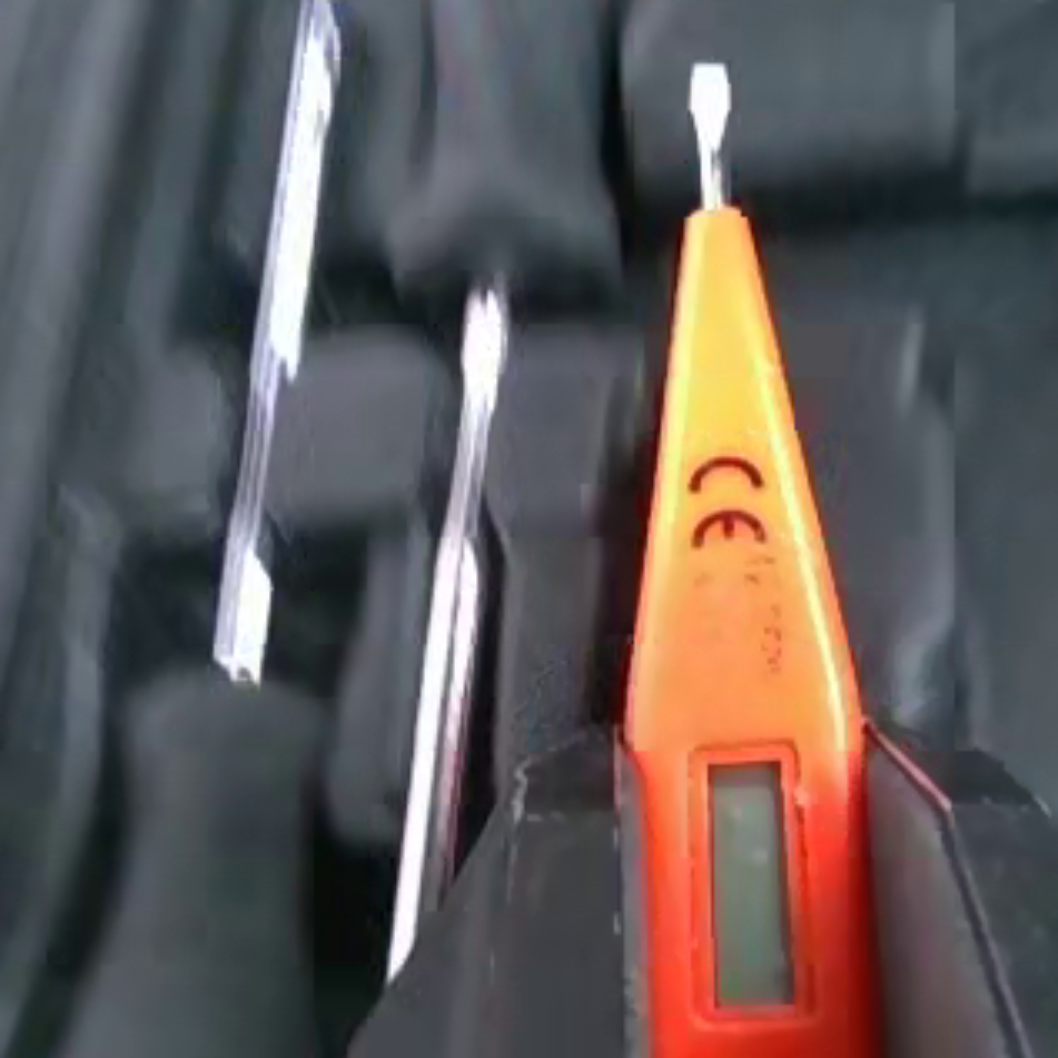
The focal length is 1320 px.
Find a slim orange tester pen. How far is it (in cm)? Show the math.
Location: (725, 866)
Opposite edges: (633, 767), (863, 761)
Span in the image = √((863 − 633)² + (767 − 761)²) = 230 px
True span ≈ 1.6 cm
Distance from the camera = focal length × true span / span in the image = 1320 × 1.6 / 230 = 9.2 cm
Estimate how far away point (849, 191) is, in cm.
13.4
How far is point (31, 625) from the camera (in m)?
0.118
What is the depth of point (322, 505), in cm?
12.5
